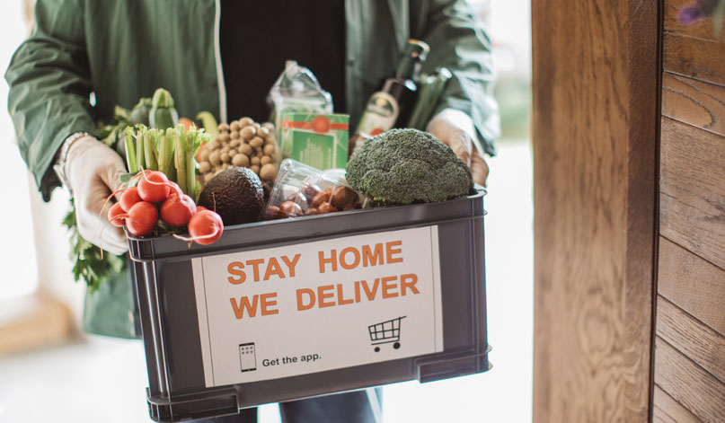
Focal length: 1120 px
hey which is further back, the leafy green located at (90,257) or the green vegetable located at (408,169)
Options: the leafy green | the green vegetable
the leafy green
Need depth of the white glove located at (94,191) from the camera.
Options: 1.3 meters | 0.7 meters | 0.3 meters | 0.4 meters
1.3 meters
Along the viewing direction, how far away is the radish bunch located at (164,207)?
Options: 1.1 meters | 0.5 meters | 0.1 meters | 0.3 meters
1.1 meters
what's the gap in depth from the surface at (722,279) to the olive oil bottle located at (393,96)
0.3 meters.
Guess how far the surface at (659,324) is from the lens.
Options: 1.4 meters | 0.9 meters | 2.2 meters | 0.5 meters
1.4 meters
